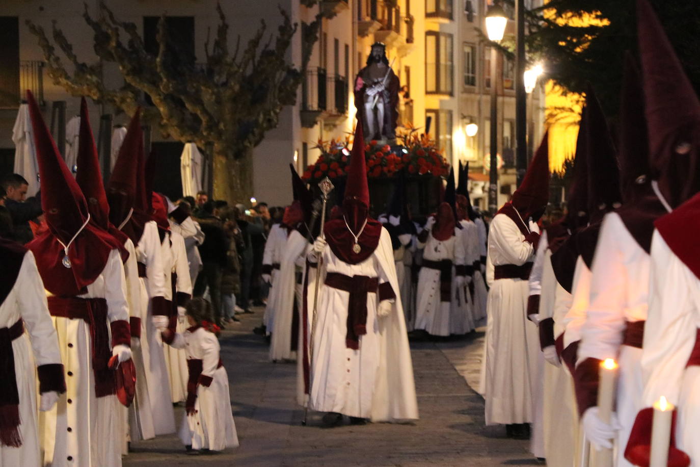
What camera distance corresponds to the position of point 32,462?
6.82 metres

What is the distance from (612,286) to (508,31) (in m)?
57.6

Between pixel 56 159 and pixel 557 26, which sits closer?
pixel 56 159

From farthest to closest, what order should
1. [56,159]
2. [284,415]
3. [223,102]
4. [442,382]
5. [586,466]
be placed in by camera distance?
[223,102]
[442,382]
[284,415]
[56,159]
[586,466]

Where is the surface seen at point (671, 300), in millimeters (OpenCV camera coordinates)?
(1175, 245, 4738)

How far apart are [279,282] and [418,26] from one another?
4533cm

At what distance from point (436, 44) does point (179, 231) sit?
49.8 m

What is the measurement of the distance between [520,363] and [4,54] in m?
27.0

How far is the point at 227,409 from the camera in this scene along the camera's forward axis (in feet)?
32.9

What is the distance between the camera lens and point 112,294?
7.96 meters

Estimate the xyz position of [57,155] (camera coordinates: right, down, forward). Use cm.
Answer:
(-175, -47, 777)

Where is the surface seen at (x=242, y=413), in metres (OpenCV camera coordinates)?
(-1.00, 1.67, 12.07)

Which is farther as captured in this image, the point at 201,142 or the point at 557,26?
the point at 201,142

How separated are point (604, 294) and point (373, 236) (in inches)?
242

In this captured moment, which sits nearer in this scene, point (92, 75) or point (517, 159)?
point (517, 159)

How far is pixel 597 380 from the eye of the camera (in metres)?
5.42

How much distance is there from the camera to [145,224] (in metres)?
10.6

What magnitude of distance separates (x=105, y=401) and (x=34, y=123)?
1.74m

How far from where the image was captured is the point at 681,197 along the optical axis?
511 cm

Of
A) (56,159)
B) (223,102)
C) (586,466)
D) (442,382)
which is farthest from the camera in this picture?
(223,102)

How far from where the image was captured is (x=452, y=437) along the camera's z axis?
1075 cm

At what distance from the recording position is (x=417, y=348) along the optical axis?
1802 cm

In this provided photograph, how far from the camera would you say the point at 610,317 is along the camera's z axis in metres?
5.38
